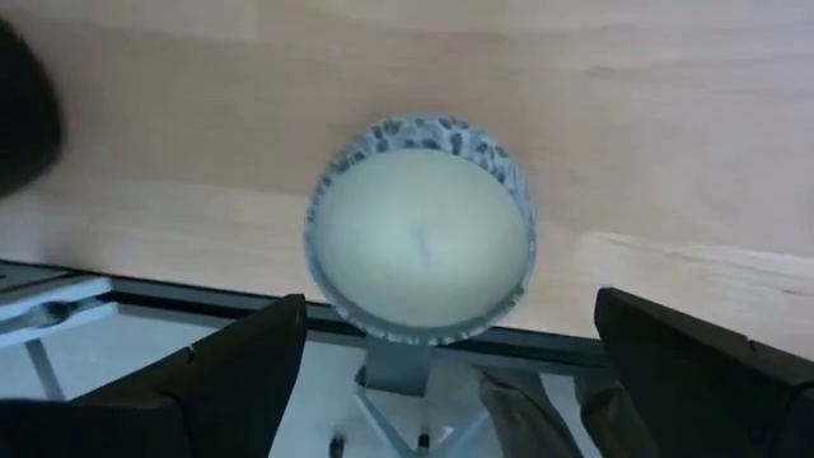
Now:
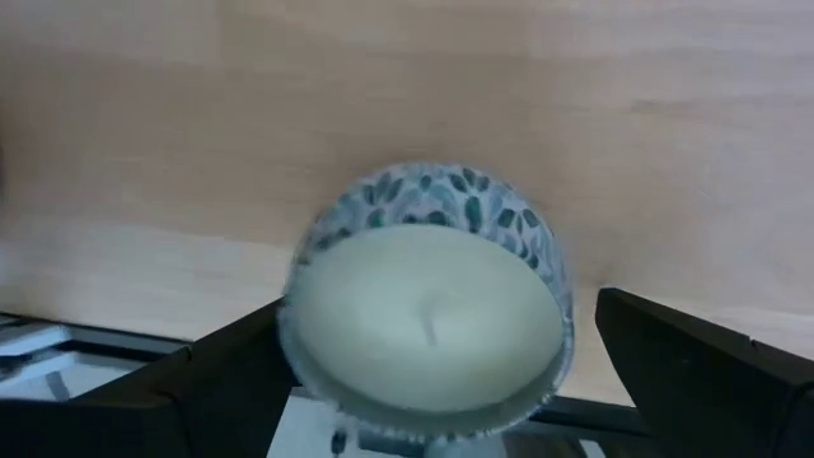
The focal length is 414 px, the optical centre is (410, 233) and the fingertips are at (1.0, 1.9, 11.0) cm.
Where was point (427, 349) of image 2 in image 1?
[421, 268]
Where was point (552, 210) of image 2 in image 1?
[523, 157]
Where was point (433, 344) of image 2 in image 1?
[428, 260]
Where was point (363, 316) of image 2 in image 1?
[368, 239]
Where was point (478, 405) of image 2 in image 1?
[462, 319]
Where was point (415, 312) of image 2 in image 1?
[411, 232]
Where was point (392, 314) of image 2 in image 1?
[391, 236]
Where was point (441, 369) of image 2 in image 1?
[431, 288]
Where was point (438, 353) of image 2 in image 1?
[429, 272]
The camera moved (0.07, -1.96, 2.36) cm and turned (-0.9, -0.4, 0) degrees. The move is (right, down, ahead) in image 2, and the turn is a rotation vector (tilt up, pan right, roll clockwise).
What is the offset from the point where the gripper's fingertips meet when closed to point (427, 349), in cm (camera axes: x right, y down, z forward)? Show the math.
Match in image 1: (421, 268)
Lens distortion: small
Without the rotation = (421, 268) rotated by (0.9, 0.4, 0) degrees = (424, 261)
Disparity in y = 261 − 349 = -88 px
Pixels from centre = 261 − 233 = 28 px
Depth = (focal length × move down − pixels from centre × move ahead) / disparity = (414 × (-1.96) − 28 × 2.36) / (-88) = (-811.44 − 66.08) / (-88) = -877.52 / (-88) = 10.0 cm
Right of the camera = (x − centre x) × depth / focal length = (427 − 410) × 10.0 / 414 = 0.4 cm
Down from the camera = (y − centre y) × depth / focal length = (349 − 233) × 10.0 / 414 = 2.8 cm
From the fingertips = (right, down, depth) − fingertips = (0.4, 2.8, 10.0) − (1.0, 1.9, 11.0) = (-0.6, 0.9, -1.0) cm
Is that point where the fingertips would close? yes
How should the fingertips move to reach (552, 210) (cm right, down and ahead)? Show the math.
Match in image 1: (523, 157)
Lens distortion: small
Without the rotation = (523, 157) rotated by (0.9, 0.4, 0) degrees = (526, 150)
Disparity in y = 150 − 210 = -60 px
Pixels from centre = 150 − 233 = -83 px
Depth = (focal length × move down − pixels from centre × move ahead) / disparity = (414 × (-1.96) − (-83) × 2.36) / (-60) = (-811.44 − (-195.88)) / (-60) = -615.56 / (-60) = 10.3 cm
Right of the camera = (x − centre x) × depth / focal length = (552 − 410) × 10.3 / 414 = 3.5 cm
Down from the camera = (y − centre y) × depth / focal length = (210 − 233) × 10.3 / 414 = -0.6 cm
From the fingertips = (right, down, depth) − fingertips = (3.5, -0.6, 10.3) − (1.0, 1.9, 11.0) = (2.5, -2.5, -0.7) cm
Is that point where the fingertips would close? no
